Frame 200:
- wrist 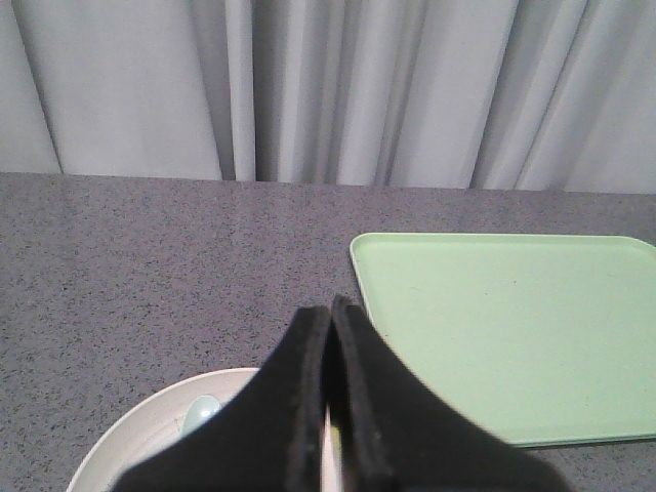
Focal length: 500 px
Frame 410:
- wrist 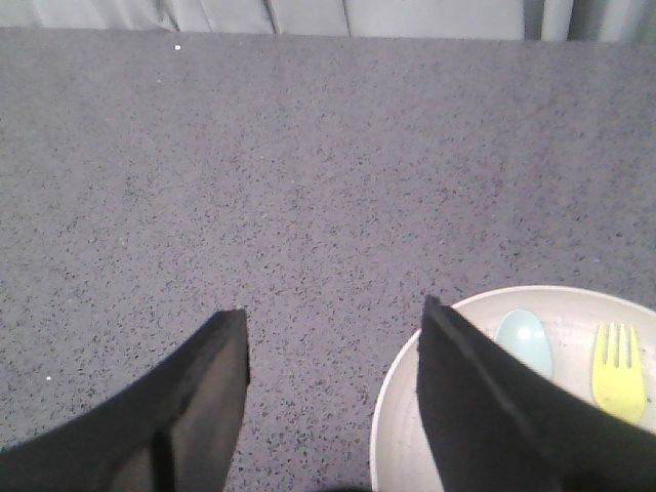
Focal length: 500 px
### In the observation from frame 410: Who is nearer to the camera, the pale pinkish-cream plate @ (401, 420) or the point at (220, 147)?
Pretty sure it's the pale pinkish-cream plate @ (401, 420).

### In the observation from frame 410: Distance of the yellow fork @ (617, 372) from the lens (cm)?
28.6 cm, roughly.

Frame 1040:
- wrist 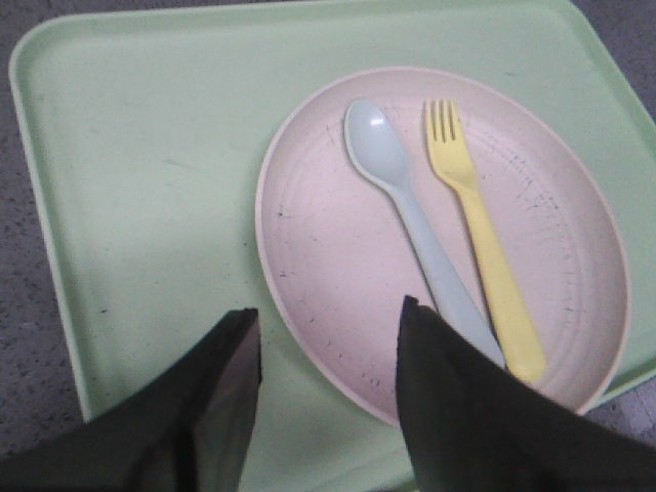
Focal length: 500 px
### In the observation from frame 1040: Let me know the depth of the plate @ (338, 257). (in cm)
About 25.2 cm from the camera.

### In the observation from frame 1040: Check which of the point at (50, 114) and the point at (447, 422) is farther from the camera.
Farther: the point at (50, 114)

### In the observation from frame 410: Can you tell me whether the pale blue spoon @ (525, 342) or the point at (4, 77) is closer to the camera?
The pale blue spoon @ (525, 342) is closer.

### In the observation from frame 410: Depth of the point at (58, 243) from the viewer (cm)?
I'd estimate 42.1 cm.

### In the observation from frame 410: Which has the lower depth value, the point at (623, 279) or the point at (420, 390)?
Looks like the point at (420, 390).

